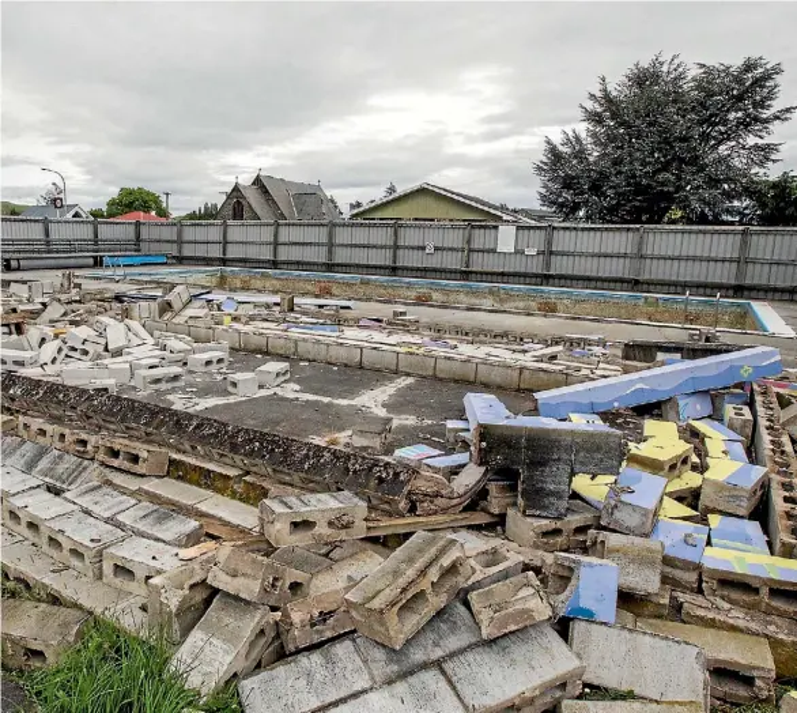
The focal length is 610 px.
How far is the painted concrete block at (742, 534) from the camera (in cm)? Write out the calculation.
Endpoints: (709, 529), (766, 538)
True span ~ 33.2 cm
Apparent span = sqrt((766 - 709)**2 + (538 - 529)**2) = 58 px
Depth = focal length * true span / apparent span = 610 * 33.2 / 58 = 349.2 cm
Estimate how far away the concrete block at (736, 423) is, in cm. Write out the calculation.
Endpoints: (745, 405), (746, 444)
True span ~ 31.6 cm
Apparent span = sqrt((746 - 745)**2 + (444 - 405)**2) = 39 px
Depth = focal length * true span / apparent span = 610 * 31.6 / 39 = 494.3 cm
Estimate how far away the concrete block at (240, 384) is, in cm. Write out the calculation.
Endpoints: (226, 384), (258, 384)
True span ~ 31.2 cm
Apparent span = 258 - 226 = 32 px
Depth = focal length * true span / apparent span = 610 * 31.2 / 32 = 594.8 cm
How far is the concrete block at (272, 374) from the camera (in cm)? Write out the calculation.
Endpoints: (254, 373), (290, 373)
True span ~ 36.4 cm
Apparent span = 290 - 254 = 36 px
Depth = focal length * true span / apparent span = 610 * 36.4 / 36 = 616.8 cm
